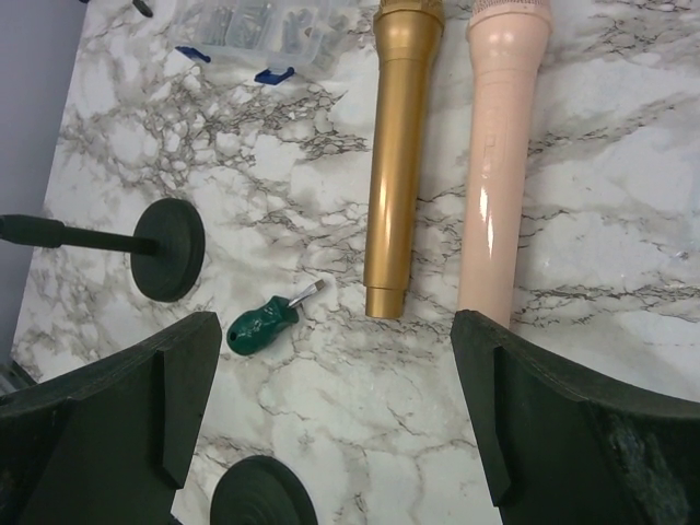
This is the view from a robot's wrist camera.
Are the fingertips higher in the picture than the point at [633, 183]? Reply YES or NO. NO
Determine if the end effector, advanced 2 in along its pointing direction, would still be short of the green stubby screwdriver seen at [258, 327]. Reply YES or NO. YES
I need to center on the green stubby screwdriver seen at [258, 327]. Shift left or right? left
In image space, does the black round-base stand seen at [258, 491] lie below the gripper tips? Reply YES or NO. YES
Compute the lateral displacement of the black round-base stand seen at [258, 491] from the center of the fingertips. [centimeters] left by 6.9
